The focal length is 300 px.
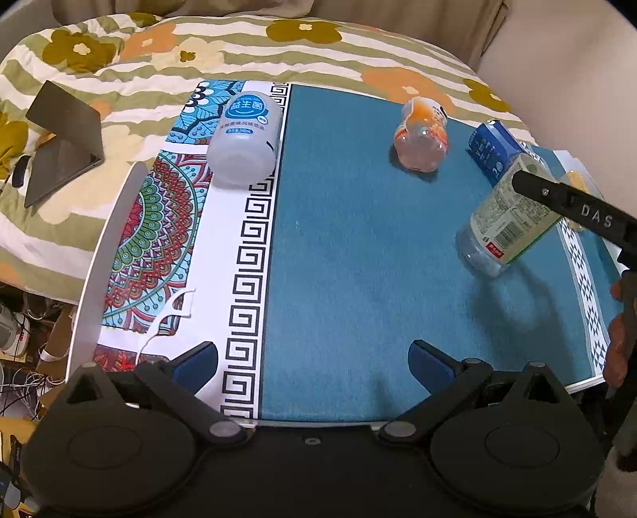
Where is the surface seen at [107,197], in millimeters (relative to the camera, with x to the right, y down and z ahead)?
(-385, -148, 447)

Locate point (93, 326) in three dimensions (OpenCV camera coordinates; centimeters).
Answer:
(-15.9, 3.6, 17.0)

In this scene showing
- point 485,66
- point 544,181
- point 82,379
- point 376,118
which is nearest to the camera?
point 82,379

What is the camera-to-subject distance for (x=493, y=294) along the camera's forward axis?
252mm

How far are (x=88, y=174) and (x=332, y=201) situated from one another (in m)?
0.518

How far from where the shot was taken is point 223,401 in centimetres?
17.8

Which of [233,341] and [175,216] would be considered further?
[175,216]

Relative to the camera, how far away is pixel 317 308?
222 mm

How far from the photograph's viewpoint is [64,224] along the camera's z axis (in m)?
0.423

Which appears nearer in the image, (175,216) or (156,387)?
(156,387)

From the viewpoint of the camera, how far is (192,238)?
0.755ft

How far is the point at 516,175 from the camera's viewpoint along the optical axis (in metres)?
0.162

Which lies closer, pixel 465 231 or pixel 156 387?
pixel 156 387

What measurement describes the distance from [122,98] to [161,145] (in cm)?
31.8

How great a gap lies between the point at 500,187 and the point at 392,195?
111mm

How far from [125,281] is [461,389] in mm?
225

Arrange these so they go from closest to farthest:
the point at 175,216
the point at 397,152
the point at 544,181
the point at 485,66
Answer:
the point at 544,181 < the point at 175,216 < the point at 397,152 < the point at 485,66

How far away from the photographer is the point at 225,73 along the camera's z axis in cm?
64.9

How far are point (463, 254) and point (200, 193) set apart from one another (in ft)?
0.820

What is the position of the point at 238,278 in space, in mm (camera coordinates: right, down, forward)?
(-57, 1, 223)

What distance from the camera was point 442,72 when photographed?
813 millimetres

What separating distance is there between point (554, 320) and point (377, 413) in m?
0.243

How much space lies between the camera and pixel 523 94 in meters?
0.819
